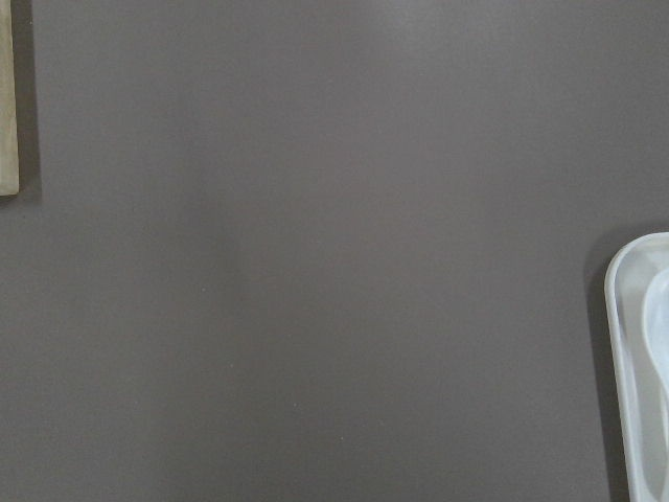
what depth is pixel x=431, y=357 at
I need it in millimeters.
=> I'd say 303 mm.
what depth is pixel x=576, y=134 at
I need it in millimeters.
=> I'd say 316 mm.
what depth is pixel x=533, y=265 at
I need it in millimeters.
=> I'd say 309 mm.
what depth is pixel x=37, y=471 at
I need it in millimeters.
=> I'd say 291 mm.
what depth is pixel x=398, y=419 at
I need it in millimeters.
=> I'd say 300 mm.
what depth is pixel x=202, y=122 at
I need it in millimeters.
=> I'd say 309 mm.
